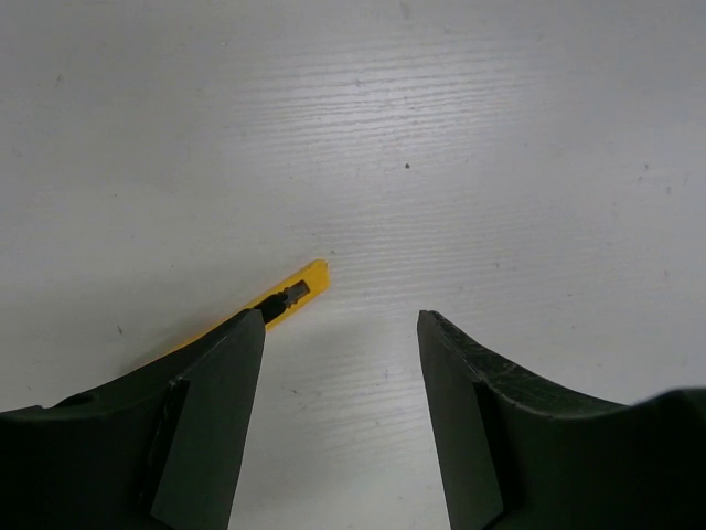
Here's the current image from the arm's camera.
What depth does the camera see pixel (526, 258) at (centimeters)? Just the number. 21.2
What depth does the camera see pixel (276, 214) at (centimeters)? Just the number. 18.7
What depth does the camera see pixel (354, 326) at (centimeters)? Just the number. 20.0
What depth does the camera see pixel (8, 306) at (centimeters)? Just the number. 17.2
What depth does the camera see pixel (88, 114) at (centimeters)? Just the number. 16.8
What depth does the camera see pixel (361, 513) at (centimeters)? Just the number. 21.4
